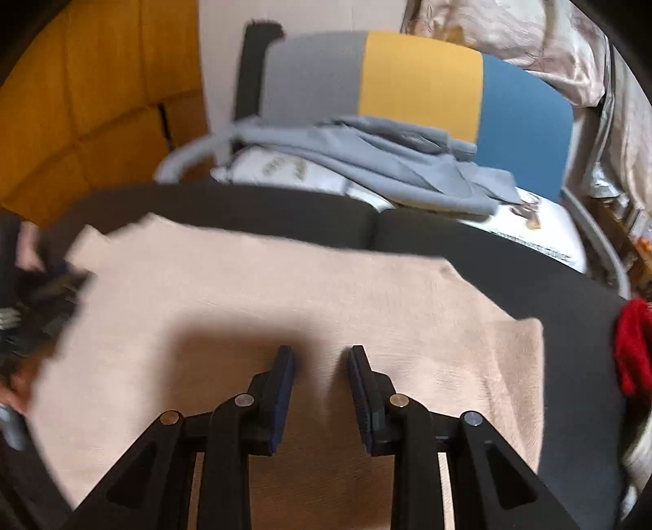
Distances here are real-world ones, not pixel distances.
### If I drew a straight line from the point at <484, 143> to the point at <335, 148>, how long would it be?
453 mm

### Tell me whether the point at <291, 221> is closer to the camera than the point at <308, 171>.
yes

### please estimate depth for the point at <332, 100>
635 mm

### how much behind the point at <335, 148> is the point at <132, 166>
195 mm

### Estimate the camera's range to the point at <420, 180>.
490 mm

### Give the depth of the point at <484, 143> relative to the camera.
536 mm

